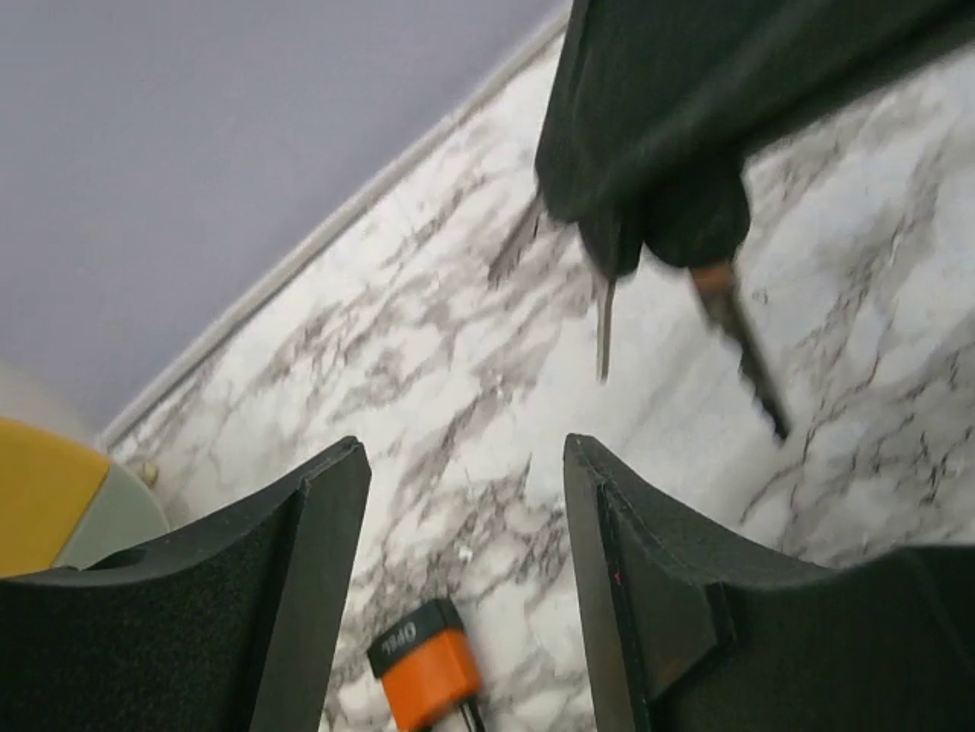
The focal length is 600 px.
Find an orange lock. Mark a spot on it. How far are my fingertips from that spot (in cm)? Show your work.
Where the fingertips would meet: pixel (464, 448), depth ~ 14.9 cm
Orange lock: pixel (421, 659), depth ~ 26.1 cm
Ahead = object depth - fingertip depth = 26.1 - 14.9 = 11.2 cm
Right of the fingertips ~ -2.4 cm
Down from the fingertips ~ 10.7 cm
Straight-line distance = sqrt(ahead**2 + right**2 + down**2) = sqrt(11.2**2 + (-2.4)**2 + 10.7**2) = 15.7 cm
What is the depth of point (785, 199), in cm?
28.3
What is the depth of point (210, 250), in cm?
51.8
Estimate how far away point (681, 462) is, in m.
0.26
